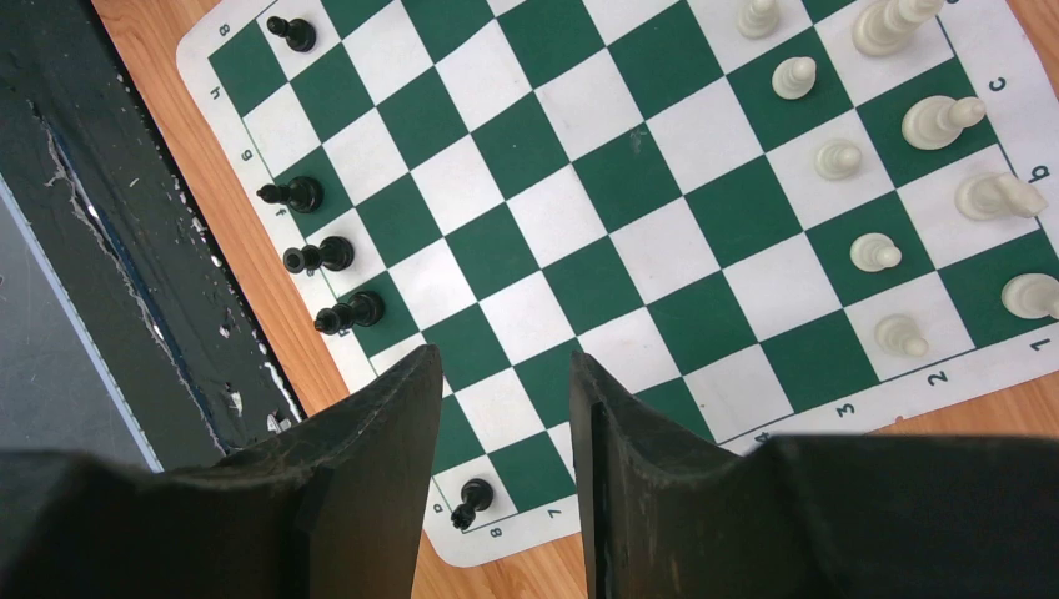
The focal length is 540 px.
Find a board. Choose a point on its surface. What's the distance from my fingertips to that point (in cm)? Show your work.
Where the fingertips would meet: at (502, 361), depth ≈ 14.9 cm
Board: at (578, 200), depth ≈ 25.0 cm
Ahead = object depth − fingertip depth = 25.0 − 14.9 = 10.1 cm
Right of the fingertips ≈ 3.1 cm
Down from the fingertips ≈ -6.3 cm
Distance = √(ahead² + right² + down²) = √(10.1² + 3.1² + (-6.3)²) = 12.3 cm
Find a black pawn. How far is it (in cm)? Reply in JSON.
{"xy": [332, 256], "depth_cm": 27.8}
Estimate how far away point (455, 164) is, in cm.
26.3
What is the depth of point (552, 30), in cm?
24.0
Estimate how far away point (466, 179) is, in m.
0.26
